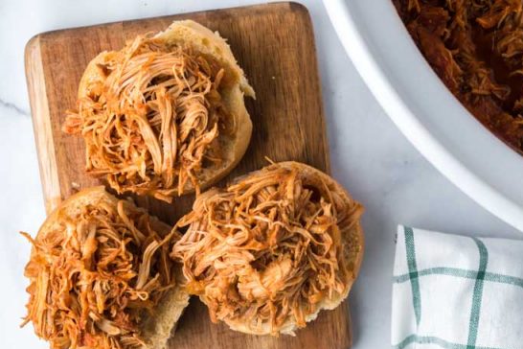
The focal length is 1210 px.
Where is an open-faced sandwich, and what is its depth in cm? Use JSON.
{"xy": [272, 248], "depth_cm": 65.4}
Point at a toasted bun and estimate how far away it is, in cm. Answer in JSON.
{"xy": [216, 252], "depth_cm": 65.7}
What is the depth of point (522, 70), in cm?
59.6
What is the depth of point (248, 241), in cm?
65.1
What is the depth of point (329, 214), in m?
0.658
